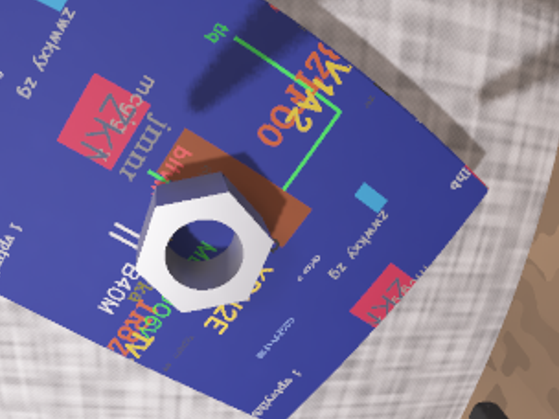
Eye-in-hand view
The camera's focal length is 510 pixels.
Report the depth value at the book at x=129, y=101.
about 6.1 in
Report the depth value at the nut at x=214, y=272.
about 6.7 in
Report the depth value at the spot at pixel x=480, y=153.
about 8.6 in
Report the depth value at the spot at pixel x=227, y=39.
about 6.0 in
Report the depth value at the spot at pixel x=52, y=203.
about 6.3 in
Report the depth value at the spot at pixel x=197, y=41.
about 6.0 in
